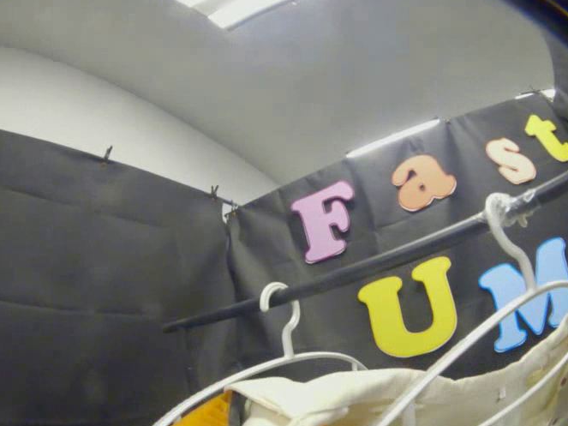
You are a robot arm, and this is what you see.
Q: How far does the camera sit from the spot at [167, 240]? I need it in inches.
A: about 41.0 in
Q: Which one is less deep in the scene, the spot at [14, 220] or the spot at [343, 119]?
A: the spot at [14, 220]
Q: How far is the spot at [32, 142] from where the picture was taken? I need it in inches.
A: about 28.8 in
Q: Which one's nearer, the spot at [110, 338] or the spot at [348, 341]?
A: the spot at [110, 338]
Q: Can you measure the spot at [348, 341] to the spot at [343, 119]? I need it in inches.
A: about 87.3 in
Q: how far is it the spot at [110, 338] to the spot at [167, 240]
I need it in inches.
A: about 20.9 in
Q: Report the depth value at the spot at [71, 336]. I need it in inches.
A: about 19.6 in
